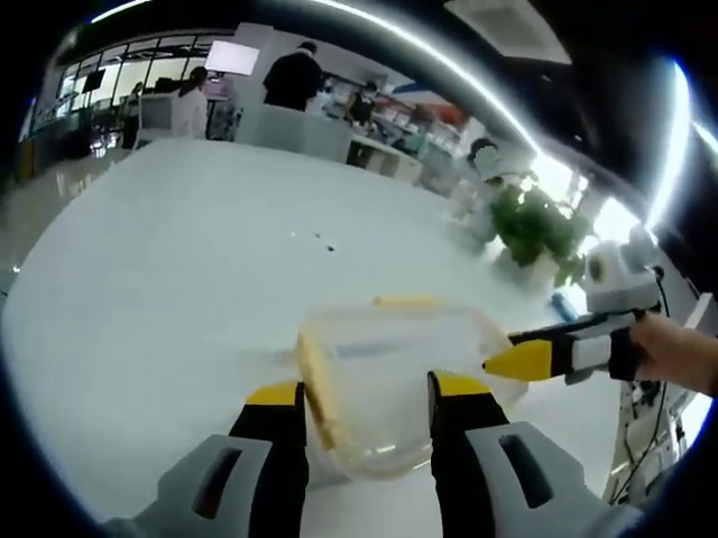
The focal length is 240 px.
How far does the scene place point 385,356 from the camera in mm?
186

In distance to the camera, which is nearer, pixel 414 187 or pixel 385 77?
pixel 414 187

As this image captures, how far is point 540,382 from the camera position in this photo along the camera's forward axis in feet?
0.864

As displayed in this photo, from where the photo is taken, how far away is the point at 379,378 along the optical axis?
6.70 inches

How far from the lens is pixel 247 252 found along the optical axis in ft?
0.844

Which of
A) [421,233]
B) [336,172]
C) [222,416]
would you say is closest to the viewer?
[222,416]

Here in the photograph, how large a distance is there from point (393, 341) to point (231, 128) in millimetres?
4347

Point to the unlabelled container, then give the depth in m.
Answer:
[395, 387], 0.169 m

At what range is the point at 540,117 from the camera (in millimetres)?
2780

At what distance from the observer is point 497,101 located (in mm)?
3067

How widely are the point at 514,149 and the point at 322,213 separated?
5.623 m

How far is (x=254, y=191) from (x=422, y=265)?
1.108 feet

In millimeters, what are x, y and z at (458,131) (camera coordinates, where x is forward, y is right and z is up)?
(4333, 2021, 3025)

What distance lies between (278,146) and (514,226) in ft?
2.648

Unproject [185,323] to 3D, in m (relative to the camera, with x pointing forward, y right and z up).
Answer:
(0.155, -0.153, -0.046)

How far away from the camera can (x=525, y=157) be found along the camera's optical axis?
3.988m

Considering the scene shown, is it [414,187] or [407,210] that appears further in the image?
[414,187]

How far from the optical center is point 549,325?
44.1 cm
